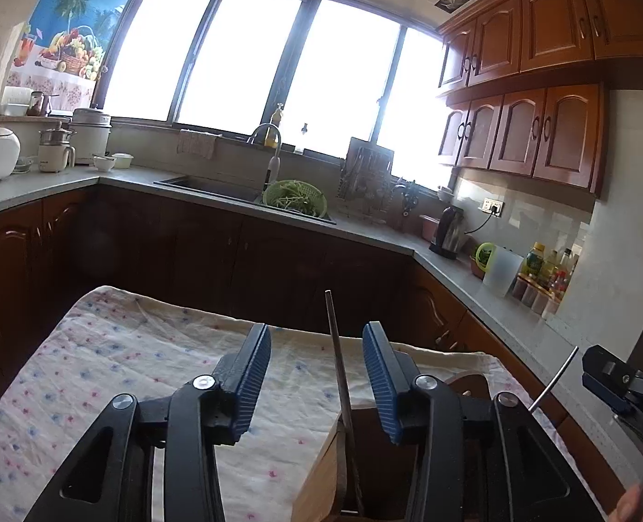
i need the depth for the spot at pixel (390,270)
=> 120.0 cm
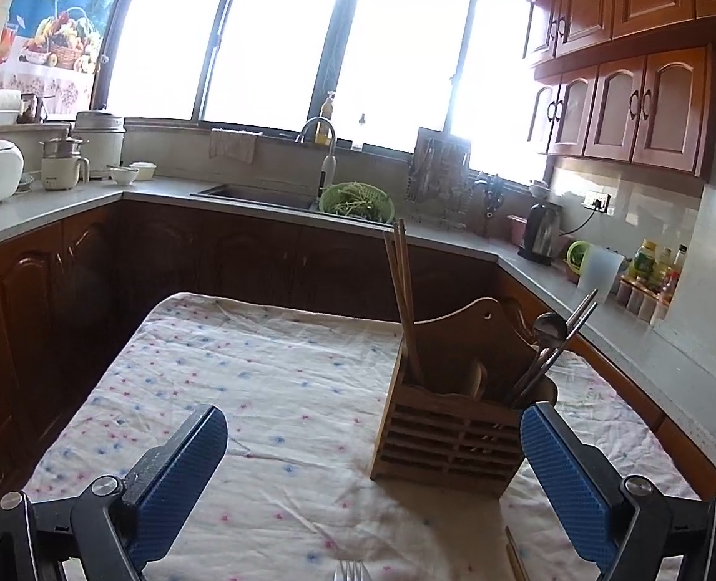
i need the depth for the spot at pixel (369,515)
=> 29.9 cm
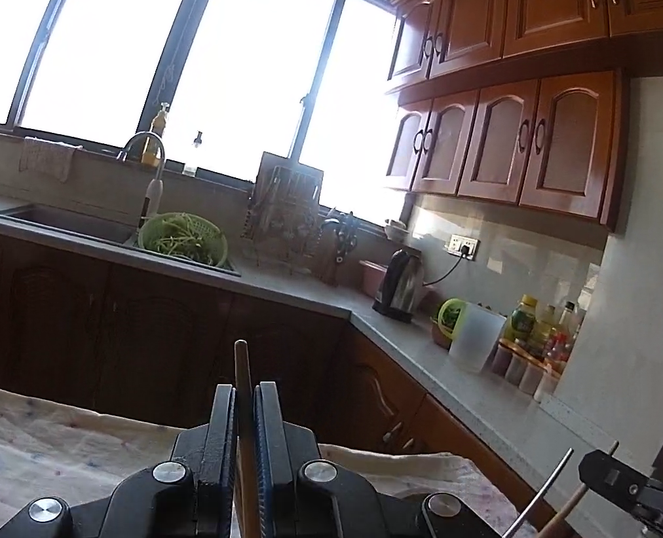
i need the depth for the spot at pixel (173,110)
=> 159.4 cm
